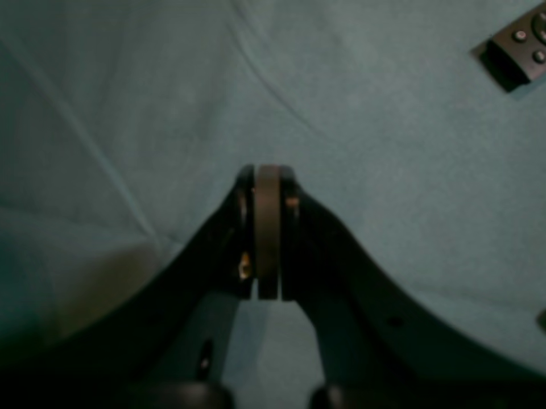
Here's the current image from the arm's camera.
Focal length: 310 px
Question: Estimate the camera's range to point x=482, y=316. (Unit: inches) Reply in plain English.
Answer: The depth is 7.4 inches.

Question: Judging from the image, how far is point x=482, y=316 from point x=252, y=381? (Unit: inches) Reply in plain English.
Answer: Around 5.7 inches.

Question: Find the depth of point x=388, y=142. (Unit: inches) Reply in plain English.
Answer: Estimated at 8.2 inches.

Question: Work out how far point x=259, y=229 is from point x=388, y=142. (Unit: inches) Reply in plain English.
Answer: approx 5.9 inches

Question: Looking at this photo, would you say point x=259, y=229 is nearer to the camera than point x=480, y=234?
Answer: yes

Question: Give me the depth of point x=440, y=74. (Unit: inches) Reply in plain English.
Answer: Estimated at 8.5 inches.

